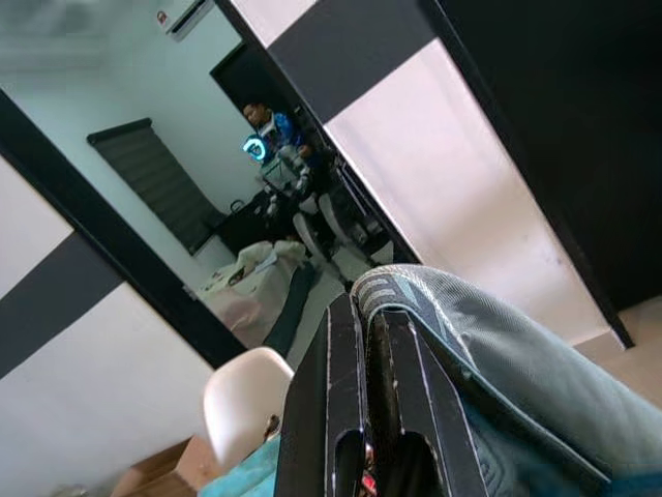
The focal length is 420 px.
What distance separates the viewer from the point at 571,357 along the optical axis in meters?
0.12

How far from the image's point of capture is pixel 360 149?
3.351ft

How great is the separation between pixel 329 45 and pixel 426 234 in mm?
504

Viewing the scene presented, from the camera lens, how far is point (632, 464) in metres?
0.11

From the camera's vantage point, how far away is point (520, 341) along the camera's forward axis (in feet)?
0.39

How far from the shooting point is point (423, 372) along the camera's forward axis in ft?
0.25

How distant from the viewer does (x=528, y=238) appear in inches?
40.69

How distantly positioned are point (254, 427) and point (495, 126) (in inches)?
32.99

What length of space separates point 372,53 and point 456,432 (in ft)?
3.25

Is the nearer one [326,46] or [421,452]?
[421,452]

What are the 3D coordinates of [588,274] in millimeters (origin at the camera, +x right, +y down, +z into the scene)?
(631, 71, 1027)

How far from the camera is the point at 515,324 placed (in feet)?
0.40

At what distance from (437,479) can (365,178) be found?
1.00 m

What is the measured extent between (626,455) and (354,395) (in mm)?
94

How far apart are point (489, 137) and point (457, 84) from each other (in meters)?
0.14

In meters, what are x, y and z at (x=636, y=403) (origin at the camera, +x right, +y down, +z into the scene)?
(0.092, 0.048, 0.126)

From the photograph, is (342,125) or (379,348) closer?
(379,348)

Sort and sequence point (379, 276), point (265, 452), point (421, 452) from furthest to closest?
point (265, 452), point (379, 276), point (421, 452)

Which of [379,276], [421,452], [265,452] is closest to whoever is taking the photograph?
[421,452]

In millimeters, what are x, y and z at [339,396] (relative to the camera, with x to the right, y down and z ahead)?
(1, 25, 70)

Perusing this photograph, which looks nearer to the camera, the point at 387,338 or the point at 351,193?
the point at 387,338

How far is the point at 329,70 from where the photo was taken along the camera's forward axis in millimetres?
962

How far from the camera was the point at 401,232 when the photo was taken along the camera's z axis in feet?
3.53
